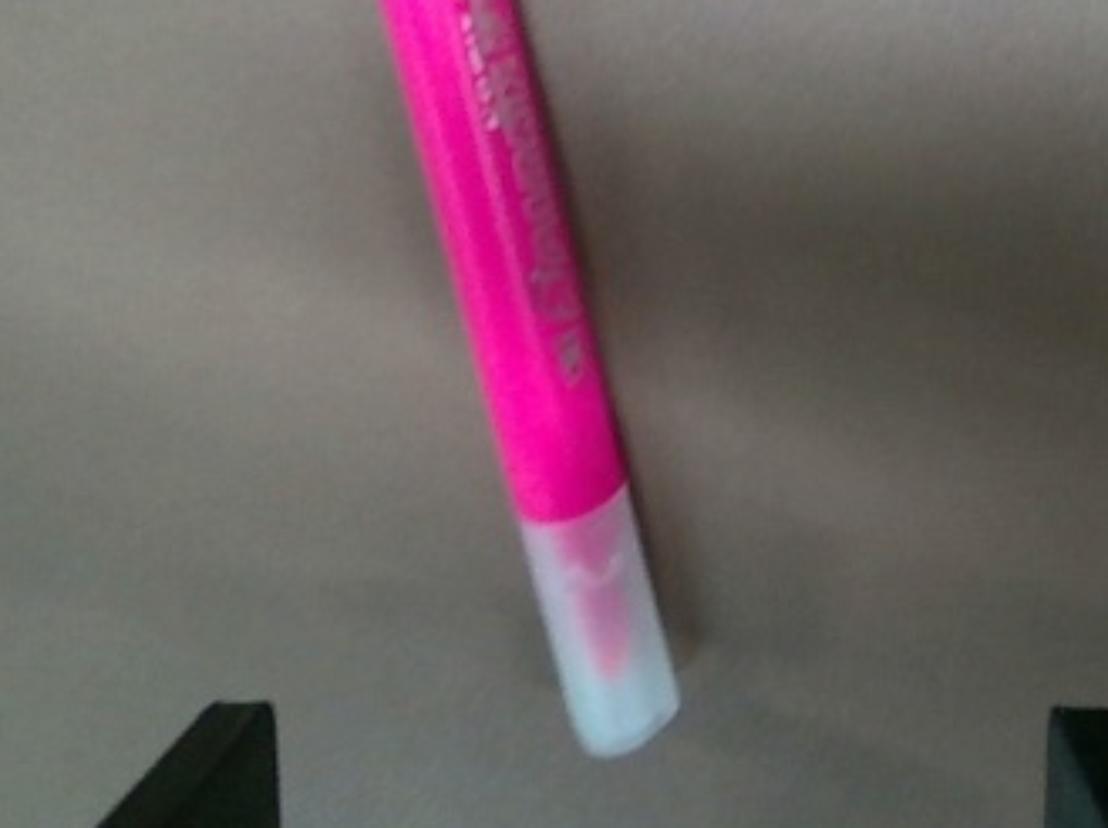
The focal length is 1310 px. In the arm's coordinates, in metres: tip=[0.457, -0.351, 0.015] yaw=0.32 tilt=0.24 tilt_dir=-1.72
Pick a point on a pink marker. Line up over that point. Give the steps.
Pink marker: pixel (506, 250)
Going straight down, the gripper lands at: (697, 614)
Gap right in the image ~ -0.021 m
Gap up in the image ~ 0.058 m
Image right, in the arm's axes = (cos(yaw), sin(yaw)) = (cos(0.32), sin(0.32)) = (0.949, 0.315)
Image up, in the arm's axes = (-sin(yaw), cos(yaw)) = (-0.315, 0.949)
Move = gap right * image right + gap up * image up = -0.021 * (0.949, 0.315) + 0.058 * (-0.315, 0.949) = (-0.038, 0.048) m
Target = tip + move = (0.457, -0.351) + (-0.038, 0.048) = (0.419, -0.303) m
Length of the move = sqrt((-0.038)**2 + 0.048**2) = 0.061 m
Lined up already (within 0.02 m)? 0.061 >= 0.02, so no
